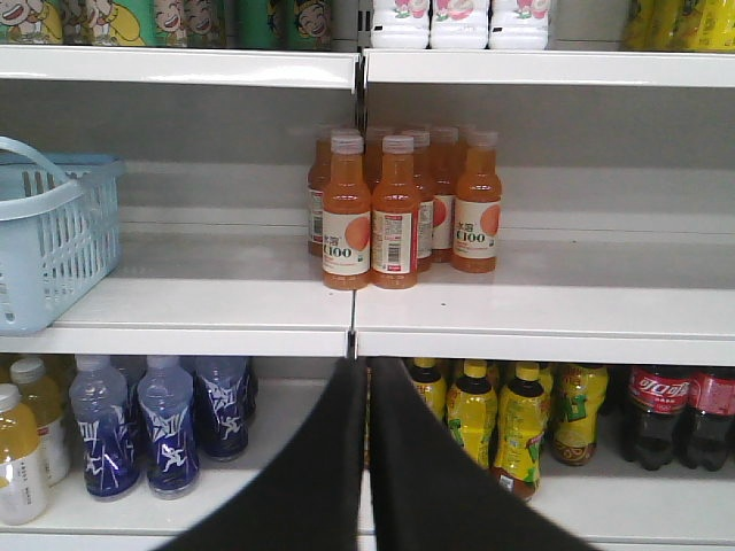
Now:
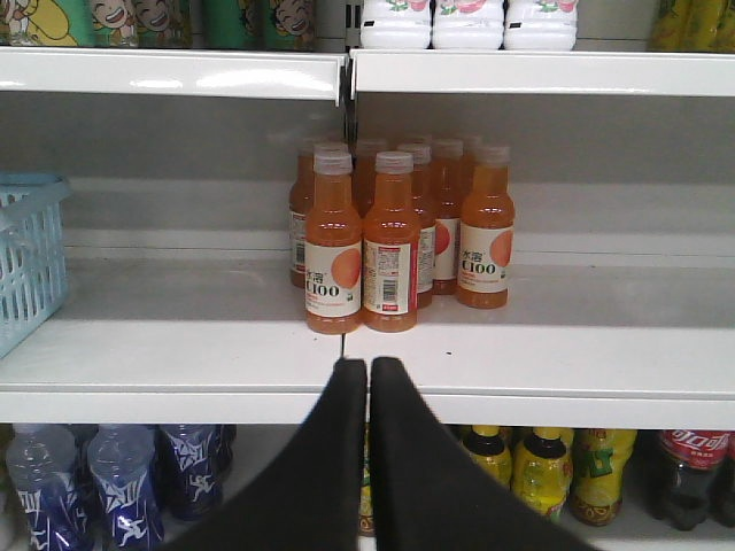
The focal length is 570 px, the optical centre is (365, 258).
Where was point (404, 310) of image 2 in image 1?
[406, 270]
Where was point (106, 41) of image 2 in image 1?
[164, 42]
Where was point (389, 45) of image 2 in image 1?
[395, 46]
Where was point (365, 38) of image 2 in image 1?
[375, 40]
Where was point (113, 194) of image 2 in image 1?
[153, 176]
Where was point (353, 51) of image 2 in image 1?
[365, 50]
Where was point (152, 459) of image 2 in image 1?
[191, 398]
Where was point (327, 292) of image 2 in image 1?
[341, 253]
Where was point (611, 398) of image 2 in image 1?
[576, 337]
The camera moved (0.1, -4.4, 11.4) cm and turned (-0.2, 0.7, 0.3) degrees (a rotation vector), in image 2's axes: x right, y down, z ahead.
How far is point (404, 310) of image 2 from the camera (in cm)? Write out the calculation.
In image 1: (406, 270)
Lens distortion: small
With the camera's turn undone = (406, 270) rotated by (0.2, -0.7, -0.3) degrees = (399, 268)
Parallax in y = 268 − 310 = -42 px
Pixels from centre = 268 − 258 = 10 px
Depth = (focal length × move down − pixels from centre × move ahead) ÷ parallax = (570 × (-4.4) − 10 × 11.4) ÷ (-42) = (-2508 − 114) ÷ (-42) = -2622 ÷ (-42) = 62.4 cm
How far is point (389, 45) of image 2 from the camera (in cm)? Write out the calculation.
In image 1: (395, 46)
Lens distortion: small
With the camera's turn undone = (395, 46) rotated by (0.2, -0.7, -0.3) degrees = (387, 44)
Parallax in x = 387 − 389 = -2 px, too small to triangulate
Estimated depth ≈ 49.7 cm
